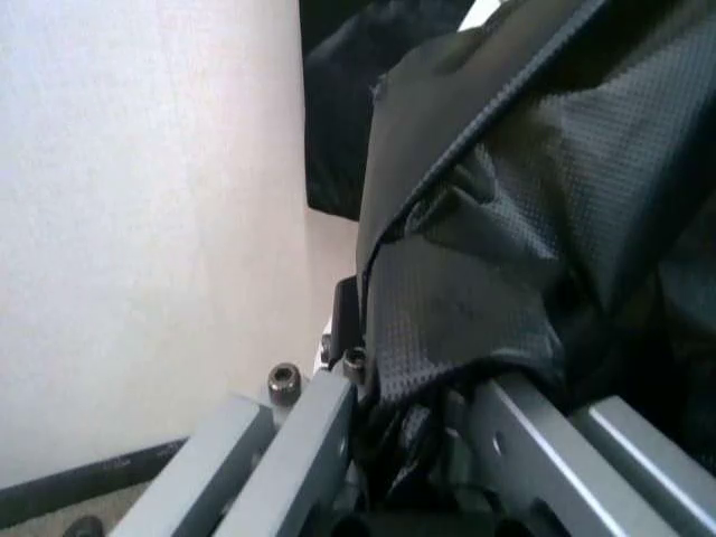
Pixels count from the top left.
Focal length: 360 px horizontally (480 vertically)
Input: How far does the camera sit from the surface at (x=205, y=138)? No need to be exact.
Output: 302 mm.
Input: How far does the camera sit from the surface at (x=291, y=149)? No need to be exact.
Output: 330 mm.
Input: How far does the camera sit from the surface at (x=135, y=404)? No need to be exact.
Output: 436 mm.
